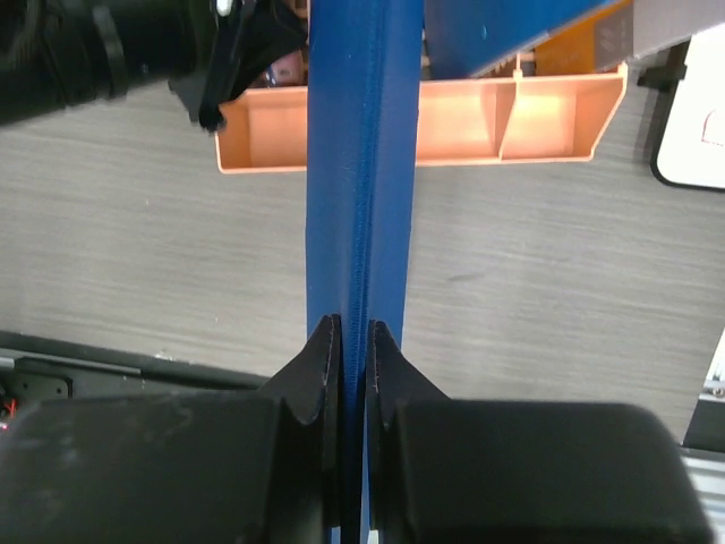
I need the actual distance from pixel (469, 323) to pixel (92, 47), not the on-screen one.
40.9 centimeters
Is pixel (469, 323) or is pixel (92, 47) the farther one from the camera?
Pixel (469, 323)
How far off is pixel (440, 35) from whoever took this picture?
37.8 centimeters
